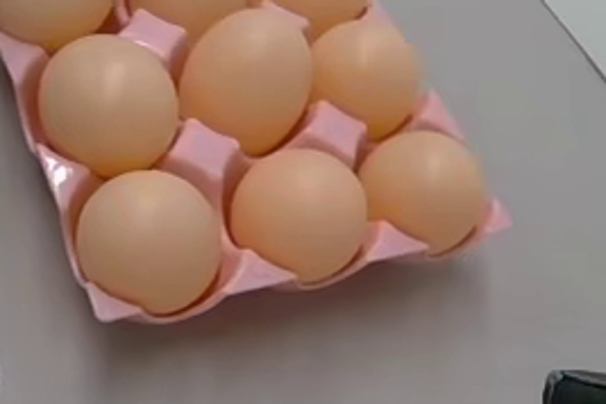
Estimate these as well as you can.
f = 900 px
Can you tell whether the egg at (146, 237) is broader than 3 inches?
nope
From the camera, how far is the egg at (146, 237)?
around 9 inches
